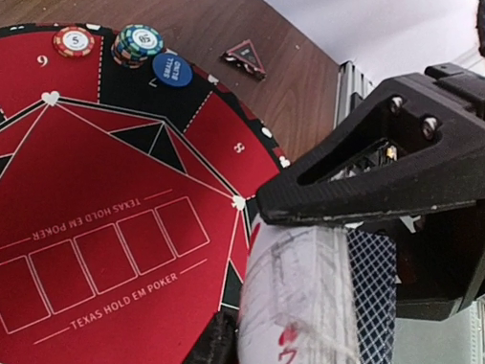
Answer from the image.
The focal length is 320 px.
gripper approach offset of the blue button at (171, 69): 10.9in.
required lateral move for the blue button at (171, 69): Left.
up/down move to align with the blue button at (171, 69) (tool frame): Up: 1.5in.
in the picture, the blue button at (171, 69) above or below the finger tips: Above.
